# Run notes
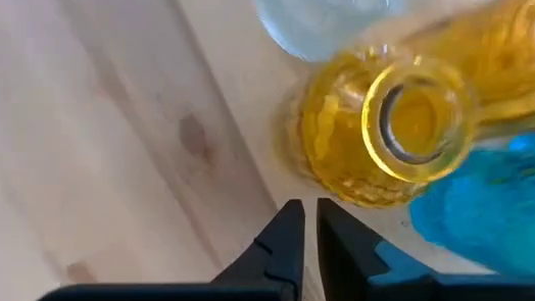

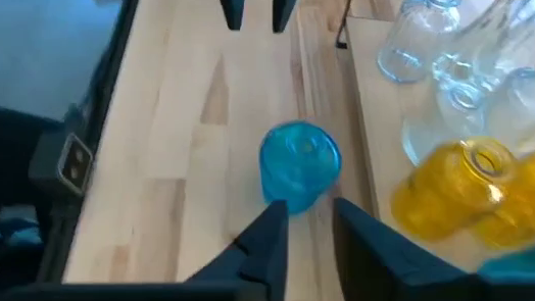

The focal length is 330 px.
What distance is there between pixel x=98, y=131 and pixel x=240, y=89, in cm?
Looks like 16.7 centimeters.
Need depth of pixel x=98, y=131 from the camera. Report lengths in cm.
36.7 centimeters from the camera.
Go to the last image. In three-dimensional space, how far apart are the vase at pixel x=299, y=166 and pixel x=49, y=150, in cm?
Roughly 21.9 centimeters in a straight line.
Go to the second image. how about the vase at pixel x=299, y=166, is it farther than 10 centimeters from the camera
Yep.
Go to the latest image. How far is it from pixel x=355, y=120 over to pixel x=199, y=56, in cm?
roughly 21.6 centimeters
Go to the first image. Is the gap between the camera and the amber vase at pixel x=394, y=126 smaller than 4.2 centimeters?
Nope.
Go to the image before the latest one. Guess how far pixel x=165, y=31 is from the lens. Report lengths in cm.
Roughly 21.7 centimeters.
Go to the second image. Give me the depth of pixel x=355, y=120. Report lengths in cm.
40.5 centimeters.
